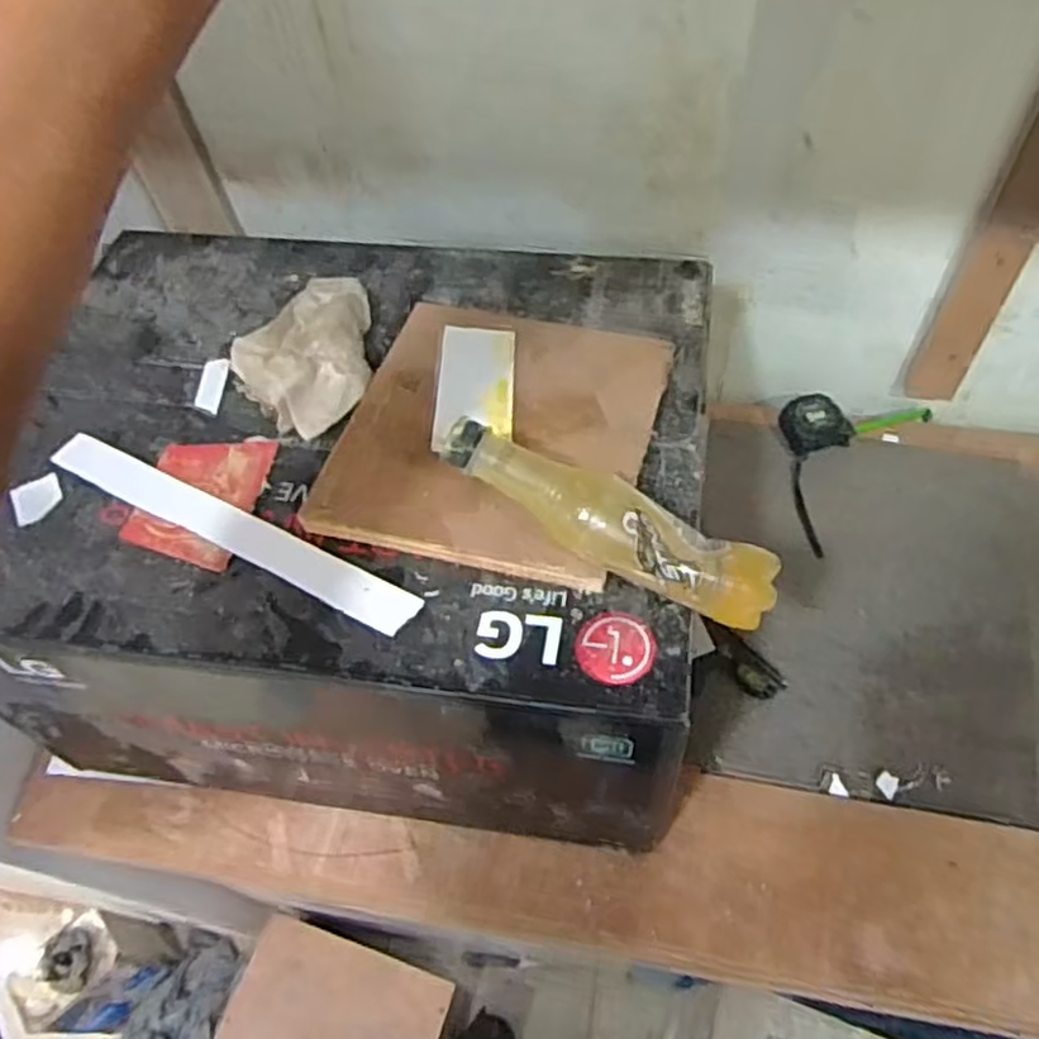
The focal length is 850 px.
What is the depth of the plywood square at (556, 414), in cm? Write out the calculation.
Edges: (354, 409), (640, 474)
Real size ≈ 21.1 cm
Size in pixels = √((640 - 354)² + (474 - 409)²) = 293 px
Depth = focal length × real size / size in pixels = 850 × 21.1 / 293 = 61.2 cm
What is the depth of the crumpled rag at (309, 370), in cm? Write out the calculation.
Edges: (243, 393), (367, 295)
Real size ≈ 12.4 cm
Size in pixels = √((367 - 243)² + (393 - 295)²) = 158 px
Depth = focal length × real size / size in pixels = 850 × 12.4 / 158 = 66.7 cm
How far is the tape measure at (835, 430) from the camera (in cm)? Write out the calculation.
Edges: (819, 393), (819, 559)
Real size ≈ 18.8 cm
Size in pixels = 559 - 393 = 166 px
Depth = focal length × real size / size in pixels = 850 × 18.8 / 166 = 96.3 cm
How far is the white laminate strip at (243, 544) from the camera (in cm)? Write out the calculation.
Edges: (61, 447), (410, 621)
Real size ≈ 27.1 cm
Size in pixels = √((410 - 61)² + (621 - 447)²) = 390 px
Depth = focal length × real size / size in pixels = 850 × 27.1 / 390 = 59.1 cm
